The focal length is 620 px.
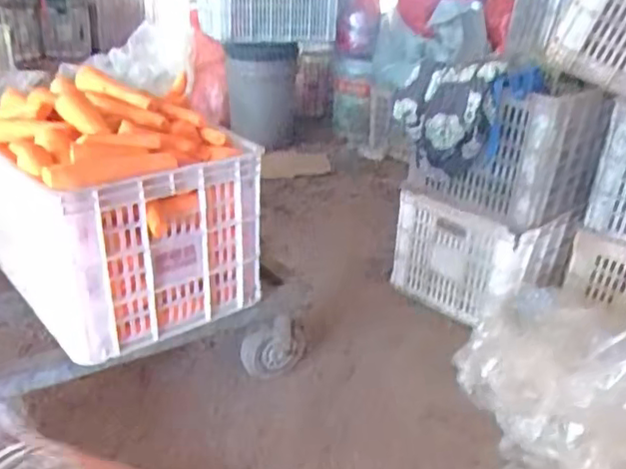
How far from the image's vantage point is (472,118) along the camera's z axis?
1221 mm

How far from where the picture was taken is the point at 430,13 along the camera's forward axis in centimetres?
214.9

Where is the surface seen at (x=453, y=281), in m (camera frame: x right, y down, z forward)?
(0.333, 0.113, 1.451)

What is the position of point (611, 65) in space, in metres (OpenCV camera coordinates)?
(0.565, -0.320, 1.169)

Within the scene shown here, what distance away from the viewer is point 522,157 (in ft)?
4.018

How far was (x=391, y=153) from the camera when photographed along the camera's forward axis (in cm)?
225.4

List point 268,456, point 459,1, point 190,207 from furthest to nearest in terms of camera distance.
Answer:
point 459,1
point 268,456
point 190,207

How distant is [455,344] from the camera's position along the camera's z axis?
52.45 inches

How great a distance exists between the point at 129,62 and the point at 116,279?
2.098m

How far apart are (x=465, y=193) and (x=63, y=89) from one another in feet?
2.717

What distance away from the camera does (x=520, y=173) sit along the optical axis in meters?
1.238

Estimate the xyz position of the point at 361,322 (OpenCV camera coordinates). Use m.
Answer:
(0.116, 0.210, 1.455)

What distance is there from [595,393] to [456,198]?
53.6cm

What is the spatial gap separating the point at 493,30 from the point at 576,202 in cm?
114.0

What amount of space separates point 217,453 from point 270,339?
0.738ft

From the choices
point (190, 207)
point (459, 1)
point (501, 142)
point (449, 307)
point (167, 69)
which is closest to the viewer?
point (190, 207)

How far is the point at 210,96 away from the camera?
240.2 cm

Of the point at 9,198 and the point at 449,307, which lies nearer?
the point at 9,198

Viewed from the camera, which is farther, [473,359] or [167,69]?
[167,69]

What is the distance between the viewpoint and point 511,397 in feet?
3.694

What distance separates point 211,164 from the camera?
0.931m

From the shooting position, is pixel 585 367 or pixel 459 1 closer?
pixel 585 367

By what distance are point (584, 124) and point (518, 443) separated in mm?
648
